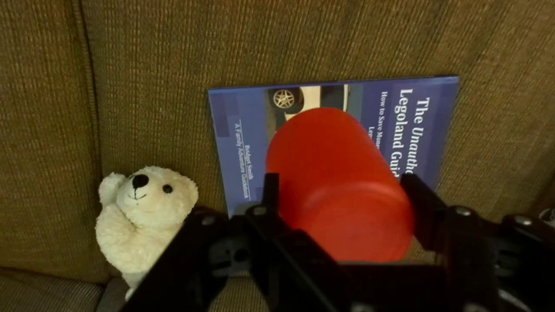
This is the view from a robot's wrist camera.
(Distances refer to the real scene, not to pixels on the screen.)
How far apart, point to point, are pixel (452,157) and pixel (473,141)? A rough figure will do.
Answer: Close to 25 mm.
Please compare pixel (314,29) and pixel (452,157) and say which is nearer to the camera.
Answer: Going with pixel (314,29).
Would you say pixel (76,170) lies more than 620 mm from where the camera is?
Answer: no
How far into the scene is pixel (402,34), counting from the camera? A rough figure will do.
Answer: I'd estimate 274 mm.
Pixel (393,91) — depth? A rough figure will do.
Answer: 294 mm from the camera.
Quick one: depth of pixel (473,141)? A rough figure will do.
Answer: Maybe 330 mm.
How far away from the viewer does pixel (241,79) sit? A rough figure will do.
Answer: I'd say 296 mm.
